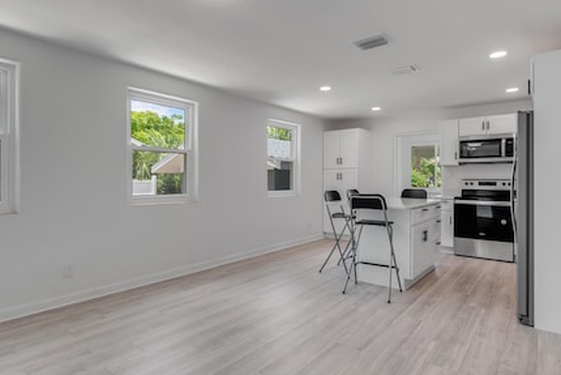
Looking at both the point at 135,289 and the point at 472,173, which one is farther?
the point at 472,173

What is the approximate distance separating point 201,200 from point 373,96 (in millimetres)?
2930

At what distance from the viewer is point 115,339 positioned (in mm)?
2509

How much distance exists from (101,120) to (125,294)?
5.91 ft

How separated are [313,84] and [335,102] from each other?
1146 mm

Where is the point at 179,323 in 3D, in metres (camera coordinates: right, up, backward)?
(-0.84, -1.12, -2.80)

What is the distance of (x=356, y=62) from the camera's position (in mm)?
3620

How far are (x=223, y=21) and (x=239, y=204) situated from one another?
284 centimetres

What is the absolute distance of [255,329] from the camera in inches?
106

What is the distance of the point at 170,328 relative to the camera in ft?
8.85

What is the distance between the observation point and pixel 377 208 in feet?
11.6

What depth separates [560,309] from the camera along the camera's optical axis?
2.64 meters

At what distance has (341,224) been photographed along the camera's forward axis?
6650mm

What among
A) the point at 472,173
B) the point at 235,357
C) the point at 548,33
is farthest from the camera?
the point at 472,173

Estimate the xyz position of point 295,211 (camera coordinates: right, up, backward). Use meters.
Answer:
(0.27, -0.43, -6.19)

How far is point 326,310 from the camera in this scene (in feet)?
10.1

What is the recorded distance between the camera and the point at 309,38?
3.00m

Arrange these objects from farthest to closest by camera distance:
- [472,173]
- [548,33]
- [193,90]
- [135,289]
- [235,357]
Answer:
1. [472,173]
2. [193,90]
3. [135,289]
4. [548,33]
5. [235,357]

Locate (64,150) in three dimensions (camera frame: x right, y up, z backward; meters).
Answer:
(-2.04, 0.34, -3.18)

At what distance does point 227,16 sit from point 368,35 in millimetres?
1229

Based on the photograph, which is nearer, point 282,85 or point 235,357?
point 235,357

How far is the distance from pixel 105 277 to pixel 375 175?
5119mm

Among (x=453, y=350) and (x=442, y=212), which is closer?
(x=453, y=350)
